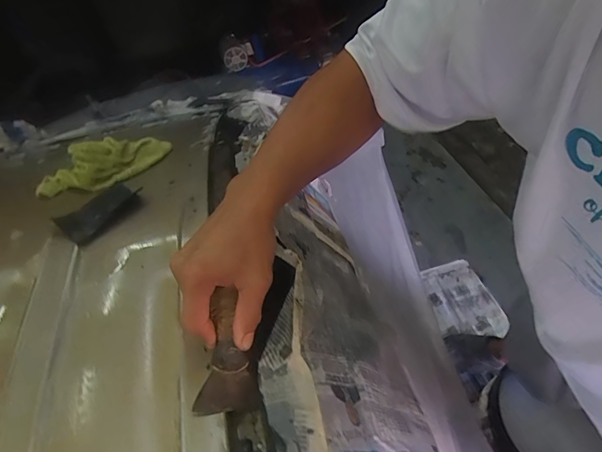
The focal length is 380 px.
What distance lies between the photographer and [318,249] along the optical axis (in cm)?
54.4

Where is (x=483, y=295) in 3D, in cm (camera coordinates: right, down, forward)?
(64.2, 24.5, 133.7)

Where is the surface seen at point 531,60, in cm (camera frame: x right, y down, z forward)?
(15.4, -11.1, 25.4)

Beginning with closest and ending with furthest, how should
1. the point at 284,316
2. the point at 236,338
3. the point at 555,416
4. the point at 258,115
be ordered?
the point at 236,338 < the point at 284,316 < the point at 258,115 < the point at 555,416

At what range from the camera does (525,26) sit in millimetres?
246

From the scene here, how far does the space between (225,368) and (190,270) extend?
93mm

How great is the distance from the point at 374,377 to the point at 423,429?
0.11 metres

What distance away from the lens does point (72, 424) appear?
329 mm

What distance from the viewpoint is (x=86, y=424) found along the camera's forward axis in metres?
0.33

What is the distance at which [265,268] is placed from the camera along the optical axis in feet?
1.10

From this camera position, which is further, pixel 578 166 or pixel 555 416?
pixel 555 416

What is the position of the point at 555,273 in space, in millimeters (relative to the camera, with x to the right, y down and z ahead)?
(232, 43, 345)

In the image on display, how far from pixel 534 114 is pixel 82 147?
609 millimetres

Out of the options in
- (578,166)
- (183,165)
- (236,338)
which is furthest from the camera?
(183,165)

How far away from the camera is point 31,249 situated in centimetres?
55.8

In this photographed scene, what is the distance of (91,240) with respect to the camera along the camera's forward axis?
489mm

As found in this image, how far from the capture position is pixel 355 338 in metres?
0.44

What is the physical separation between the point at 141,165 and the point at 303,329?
0.42 m

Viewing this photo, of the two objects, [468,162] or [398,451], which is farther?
[468,162]

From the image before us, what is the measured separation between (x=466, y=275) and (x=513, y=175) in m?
0.72

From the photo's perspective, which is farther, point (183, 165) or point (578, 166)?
point (183, 165)

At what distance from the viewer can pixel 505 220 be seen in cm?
223.9

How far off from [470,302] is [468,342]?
7.56 inches
